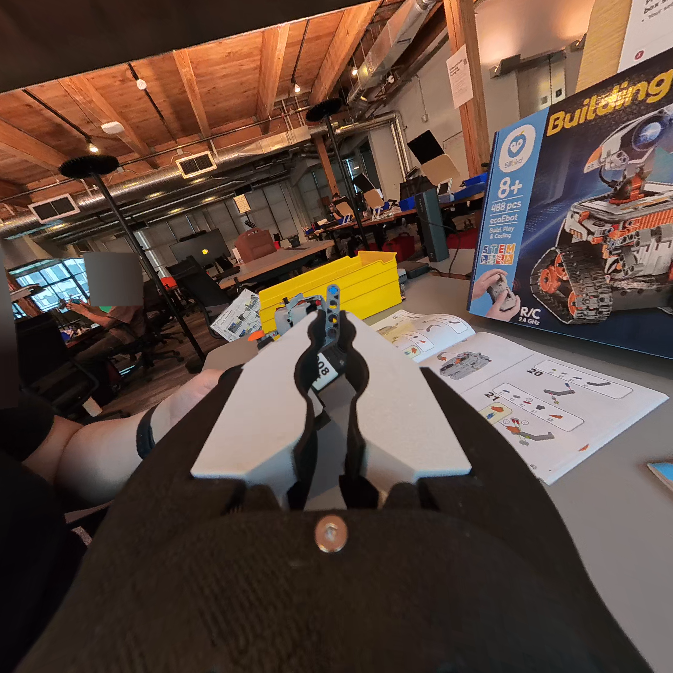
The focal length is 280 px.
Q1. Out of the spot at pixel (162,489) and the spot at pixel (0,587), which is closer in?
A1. the spot at pixel (162,489)

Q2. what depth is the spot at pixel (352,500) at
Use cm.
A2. approx. 22.6 centimetres

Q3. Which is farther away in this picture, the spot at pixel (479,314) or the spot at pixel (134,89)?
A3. the spot at pixel (134,89)

